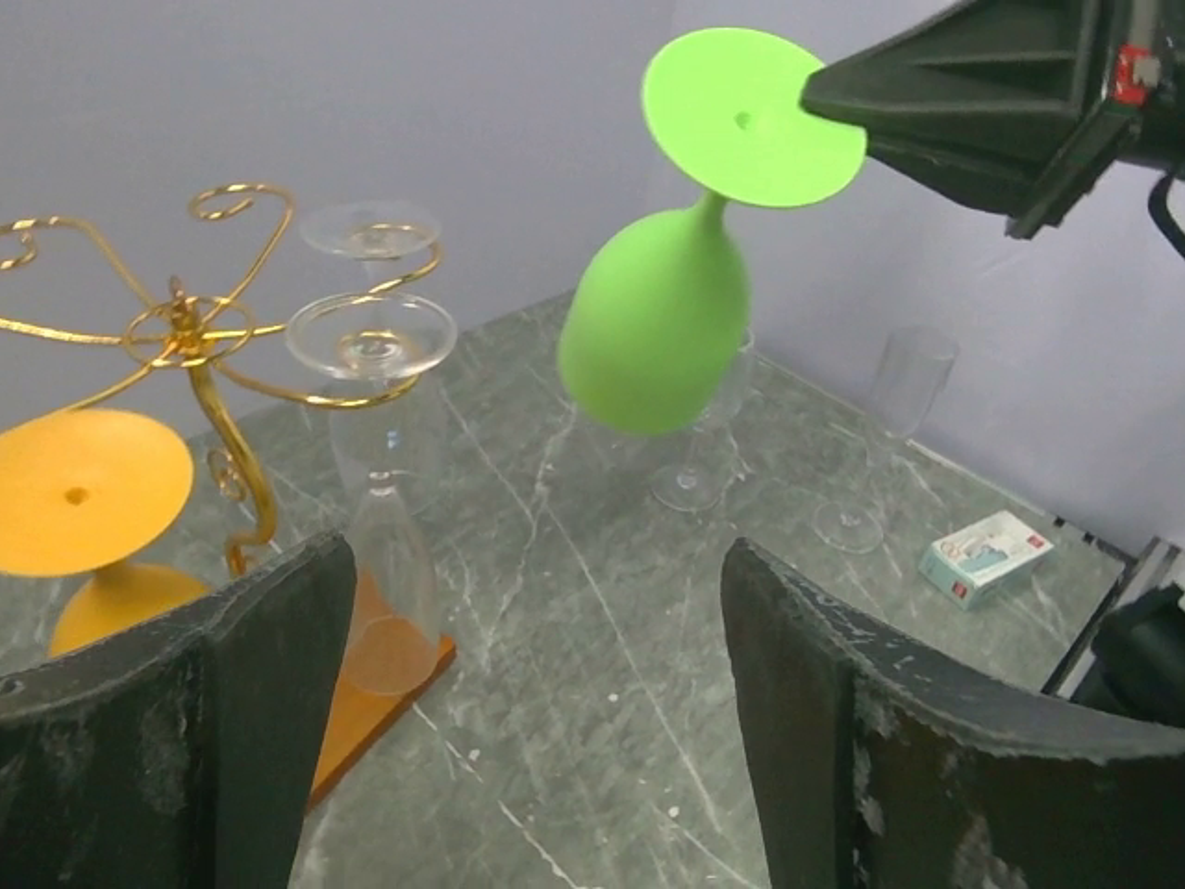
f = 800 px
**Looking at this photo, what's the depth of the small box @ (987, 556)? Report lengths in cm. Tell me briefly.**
About 70.4 cm.

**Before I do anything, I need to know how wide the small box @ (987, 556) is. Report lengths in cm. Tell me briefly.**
I'd estimate 6.2 cm.

